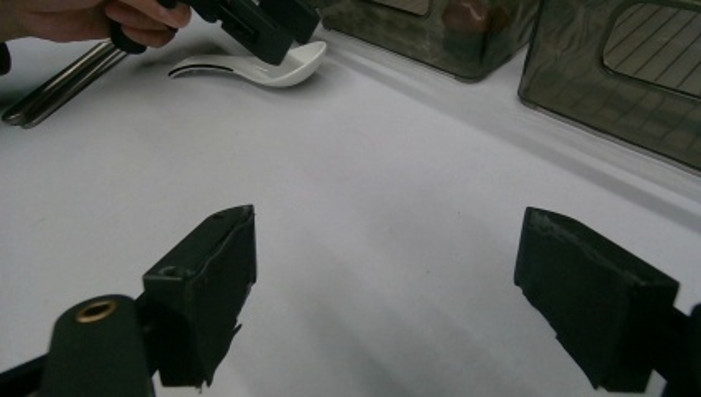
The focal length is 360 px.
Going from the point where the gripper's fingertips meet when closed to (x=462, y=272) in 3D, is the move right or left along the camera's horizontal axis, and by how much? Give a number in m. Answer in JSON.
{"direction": "right", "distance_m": 0.035}

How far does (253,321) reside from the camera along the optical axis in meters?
0.137

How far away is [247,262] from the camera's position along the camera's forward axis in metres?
0.088

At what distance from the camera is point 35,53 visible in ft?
1.129

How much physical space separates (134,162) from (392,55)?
0.180 m

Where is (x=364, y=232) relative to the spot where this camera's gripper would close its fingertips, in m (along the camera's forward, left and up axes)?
(0.046, 0.003, -0.008)

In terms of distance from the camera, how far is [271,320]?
0.450ft

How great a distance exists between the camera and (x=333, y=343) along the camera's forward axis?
128mm

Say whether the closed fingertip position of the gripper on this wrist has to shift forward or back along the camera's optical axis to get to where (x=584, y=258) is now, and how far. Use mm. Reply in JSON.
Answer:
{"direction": "back", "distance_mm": 40}

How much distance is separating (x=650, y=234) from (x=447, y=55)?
0.139 meters

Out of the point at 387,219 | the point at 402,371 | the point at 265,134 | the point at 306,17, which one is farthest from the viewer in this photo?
the point at 306,17

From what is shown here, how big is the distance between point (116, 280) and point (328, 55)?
19.6cm

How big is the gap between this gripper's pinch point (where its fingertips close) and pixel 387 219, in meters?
0.049

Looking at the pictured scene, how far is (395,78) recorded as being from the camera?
23.1 cm

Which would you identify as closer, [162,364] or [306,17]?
[162,364]

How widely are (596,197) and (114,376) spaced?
0.572 feet

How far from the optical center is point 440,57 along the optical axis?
0.219 meters

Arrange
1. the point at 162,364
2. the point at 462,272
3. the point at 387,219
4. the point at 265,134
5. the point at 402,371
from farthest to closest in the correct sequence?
1. the point at 265,134
2. the point at 387,219
3. the point at 462,272
4. the point at 402,371
5. the point at 162,364

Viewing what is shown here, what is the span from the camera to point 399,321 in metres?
0.130

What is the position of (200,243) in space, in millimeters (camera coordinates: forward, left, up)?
(74, 31, -9)

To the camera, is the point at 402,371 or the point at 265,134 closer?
the point at 402,371

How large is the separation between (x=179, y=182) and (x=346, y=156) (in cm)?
9.2

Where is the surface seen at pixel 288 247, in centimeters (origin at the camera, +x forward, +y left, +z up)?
(15.8, 2.7, -2.1)

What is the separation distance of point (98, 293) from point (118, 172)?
0.082m

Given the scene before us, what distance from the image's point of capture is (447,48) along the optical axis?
8.36 inches

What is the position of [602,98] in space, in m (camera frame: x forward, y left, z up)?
(0.164, -0.116, 0.046)

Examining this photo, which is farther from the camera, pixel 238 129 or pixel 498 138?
pixel 238 129
